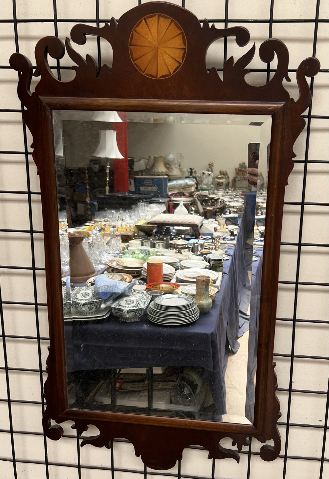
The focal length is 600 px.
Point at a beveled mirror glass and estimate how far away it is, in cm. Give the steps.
Position in the image: (156, 225)
Edges: (158, 112), (165, 414)
Size in pixels = √((165 - 158)² + (414 - 112)²) = 302 px
Actual size ≈ 56.9 cm
Depth = focal length · actual size / size in pixels = 600 · 56.9 / 302 = 113.0 cm
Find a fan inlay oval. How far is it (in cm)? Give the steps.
Position in the image: (157, 46)
Edges: (155, 15), (159, 78)
Size in pixels = √((159 - 155)² + (78 - 15)²) = 63 px
Actual size ≈ 11.1 cm
Depth = focal length · actual size / size in pixels = 600 · 11.1 / 63 = 105.7 cm
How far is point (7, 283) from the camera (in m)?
1.222
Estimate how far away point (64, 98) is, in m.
1.072
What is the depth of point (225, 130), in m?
1.062
